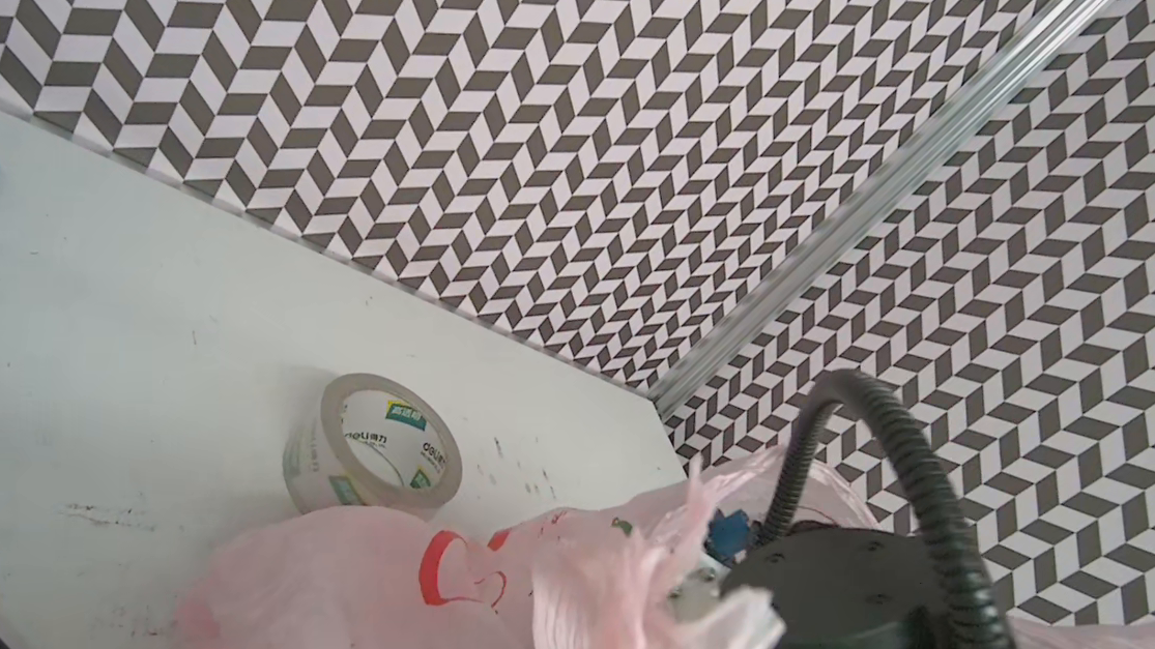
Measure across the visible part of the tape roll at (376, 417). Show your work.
True size ≈ 11.3 cm
Edges: (287, 441), (456, 446)
Size in pixels = √((456 - 287)² + (446 - 441)²) = 169 px
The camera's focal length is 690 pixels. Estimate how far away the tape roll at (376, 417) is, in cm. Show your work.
Depth = focal length · true size / size in pixels = 690 · 11.3 / 169 = 46.1 cm
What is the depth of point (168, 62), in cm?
49.7
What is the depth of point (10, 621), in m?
0.288
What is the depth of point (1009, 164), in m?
0.707
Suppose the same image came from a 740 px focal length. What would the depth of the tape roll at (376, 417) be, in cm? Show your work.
Depth = focal length · true size / size in pixels = 740 · 11.3 / 169 = 49.5 cm
